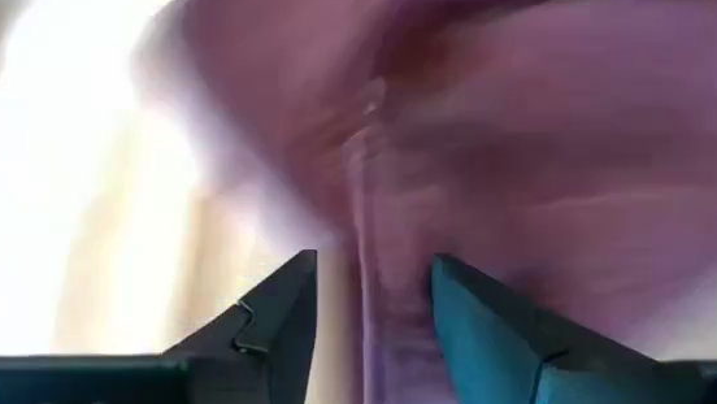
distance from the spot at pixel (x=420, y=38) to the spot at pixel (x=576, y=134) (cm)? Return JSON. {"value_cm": 6.2}
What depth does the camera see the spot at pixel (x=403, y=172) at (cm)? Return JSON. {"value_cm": 14.3}
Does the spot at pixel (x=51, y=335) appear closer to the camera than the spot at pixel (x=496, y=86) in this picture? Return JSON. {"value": false}
